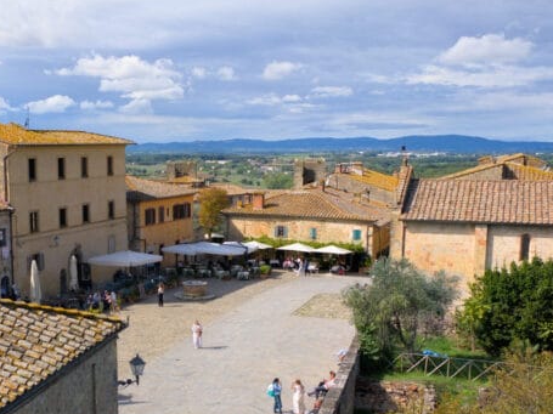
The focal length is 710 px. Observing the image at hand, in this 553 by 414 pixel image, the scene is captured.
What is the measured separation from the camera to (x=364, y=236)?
48595mm

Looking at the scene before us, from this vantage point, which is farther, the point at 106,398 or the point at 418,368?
the point at 418,368

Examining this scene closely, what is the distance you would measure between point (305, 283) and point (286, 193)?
1163 cm

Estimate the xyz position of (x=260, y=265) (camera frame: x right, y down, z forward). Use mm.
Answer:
(-1119, 3901, 47422)

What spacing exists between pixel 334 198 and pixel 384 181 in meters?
12.1

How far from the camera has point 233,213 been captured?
172ft

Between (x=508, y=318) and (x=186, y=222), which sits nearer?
(x=508, y=318)

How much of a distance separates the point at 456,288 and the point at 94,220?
20296mm

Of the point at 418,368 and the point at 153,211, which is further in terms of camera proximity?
the point at 153,211

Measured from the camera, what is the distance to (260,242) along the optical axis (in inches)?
1970

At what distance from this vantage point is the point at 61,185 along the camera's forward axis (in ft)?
121

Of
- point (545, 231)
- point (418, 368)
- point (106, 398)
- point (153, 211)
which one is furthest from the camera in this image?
point (153, 211)

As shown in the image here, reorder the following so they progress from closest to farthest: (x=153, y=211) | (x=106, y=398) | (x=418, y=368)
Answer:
1. (x=106, y=398)
2. (x=418, y=368)
3. (x=153, y=211)

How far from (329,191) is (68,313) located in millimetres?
45299

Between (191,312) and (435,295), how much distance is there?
500 inches

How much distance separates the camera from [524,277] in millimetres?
25389

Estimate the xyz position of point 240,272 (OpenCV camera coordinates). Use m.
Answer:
(-2.37, 4.20, 45.28)

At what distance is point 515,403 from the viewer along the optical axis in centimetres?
1298

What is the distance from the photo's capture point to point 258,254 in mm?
50737

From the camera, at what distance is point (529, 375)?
14.3 metres

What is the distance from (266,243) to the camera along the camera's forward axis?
49.6m

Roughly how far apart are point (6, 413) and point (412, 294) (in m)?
19.0

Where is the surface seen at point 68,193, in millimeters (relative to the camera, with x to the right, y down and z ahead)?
(-11309, -771, 37716)
